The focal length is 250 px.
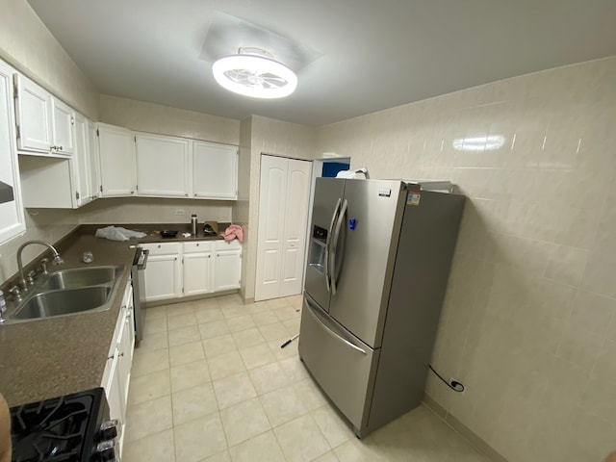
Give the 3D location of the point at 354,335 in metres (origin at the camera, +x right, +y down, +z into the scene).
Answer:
(0.32, 0.72, 1.76)

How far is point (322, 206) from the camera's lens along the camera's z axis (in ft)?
6.75

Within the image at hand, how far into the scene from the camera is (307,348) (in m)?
2.28

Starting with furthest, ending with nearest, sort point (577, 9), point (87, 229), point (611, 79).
point (87, 229)
point (611, 79)
point (577, 9)

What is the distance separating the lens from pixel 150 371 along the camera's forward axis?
2154mm

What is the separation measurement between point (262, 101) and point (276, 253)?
6.05ft

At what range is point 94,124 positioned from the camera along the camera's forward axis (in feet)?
7.71

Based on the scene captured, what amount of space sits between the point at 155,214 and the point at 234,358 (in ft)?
6.98

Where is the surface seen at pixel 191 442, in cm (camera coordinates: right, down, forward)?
(-75, 135, 163)

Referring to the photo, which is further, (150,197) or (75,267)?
(150,197)

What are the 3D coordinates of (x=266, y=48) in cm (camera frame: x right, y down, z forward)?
(-24, -103, 144)

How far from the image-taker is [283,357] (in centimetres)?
246

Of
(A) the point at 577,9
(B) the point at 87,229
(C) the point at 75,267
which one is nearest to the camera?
(A) the point at 577,9

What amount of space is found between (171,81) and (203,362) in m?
2.45

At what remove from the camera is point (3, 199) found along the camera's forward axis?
0.85 metres

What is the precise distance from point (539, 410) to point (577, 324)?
22.3 inches

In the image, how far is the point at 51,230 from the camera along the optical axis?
2133 millimetres

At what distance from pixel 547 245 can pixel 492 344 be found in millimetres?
714

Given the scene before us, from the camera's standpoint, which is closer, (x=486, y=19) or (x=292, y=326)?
(x=486, y=19)

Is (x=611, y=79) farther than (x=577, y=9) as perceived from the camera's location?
Yes

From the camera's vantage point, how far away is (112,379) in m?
1.27

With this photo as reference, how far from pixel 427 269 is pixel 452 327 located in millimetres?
544

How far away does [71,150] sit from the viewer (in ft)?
5.78
